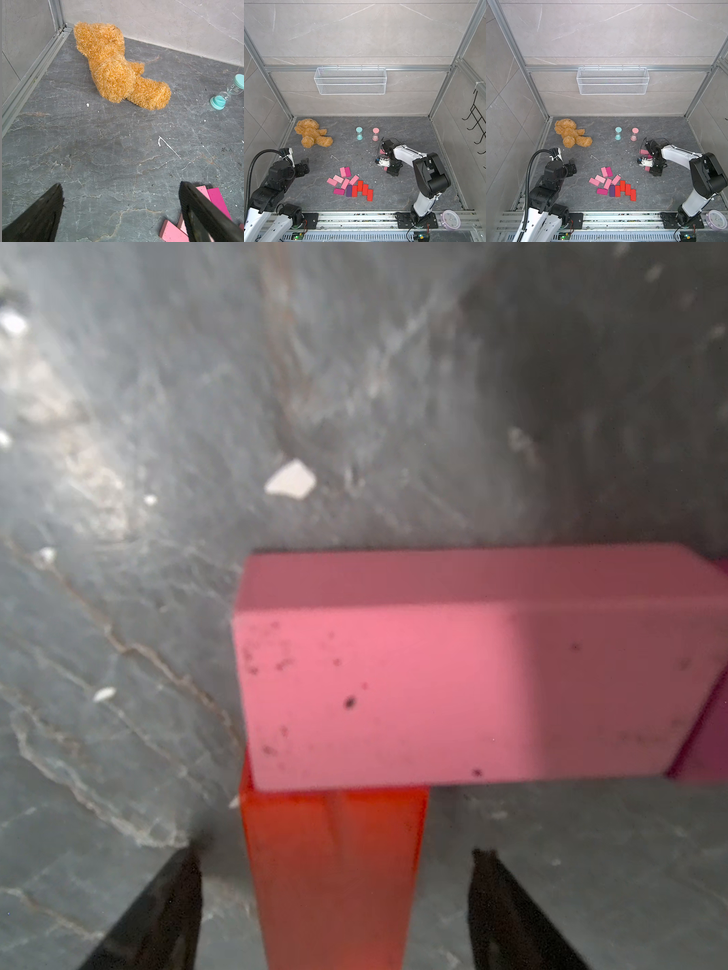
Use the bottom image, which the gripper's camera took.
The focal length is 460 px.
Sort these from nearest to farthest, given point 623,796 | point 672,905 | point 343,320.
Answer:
point 343,320, point 623,796, point 672,905

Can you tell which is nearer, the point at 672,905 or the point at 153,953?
the point at 153,953

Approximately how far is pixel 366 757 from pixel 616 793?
6.4cm

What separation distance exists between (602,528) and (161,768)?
81 millimetres

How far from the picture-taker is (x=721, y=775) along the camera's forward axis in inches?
2.78

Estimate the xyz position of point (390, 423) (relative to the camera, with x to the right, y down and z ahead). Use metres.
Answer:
(0.003, -0.021, 0.056)

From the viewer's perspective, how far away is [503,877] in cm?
8.4

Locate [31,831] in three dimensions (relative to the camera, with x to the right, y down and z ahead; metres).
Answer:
(-0.066, 0.042, 0.087)

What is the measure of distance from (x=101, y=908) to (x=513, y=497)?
0.119m

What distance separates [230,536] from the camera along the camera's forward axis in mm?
61

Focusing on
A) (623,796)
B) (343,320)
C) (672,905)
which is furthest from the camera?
(672,905)

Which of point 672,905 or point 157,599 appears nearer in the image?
point 157,599

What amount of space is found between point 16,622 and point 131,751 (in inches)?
1.10

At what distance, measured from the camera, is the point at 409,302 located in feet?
0.164

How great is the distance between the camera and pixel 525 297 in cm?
5.1

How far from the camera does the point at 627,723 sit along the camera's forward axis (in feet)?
0.208

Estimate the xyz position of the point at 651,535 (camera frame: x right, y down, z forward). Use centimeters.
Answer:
(4.0, -0.9, 6.7)

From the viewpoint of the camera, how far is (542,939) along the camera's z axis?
2.76 inches

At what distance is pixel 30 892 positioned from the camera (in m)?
0.097

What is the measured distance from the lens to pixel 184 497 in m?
0.058

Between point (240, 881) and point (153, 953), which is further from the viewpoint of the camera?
point (240, 881)

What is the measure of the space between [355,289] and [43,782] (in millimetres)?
91

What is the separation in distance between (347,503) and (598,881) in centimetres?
10.9
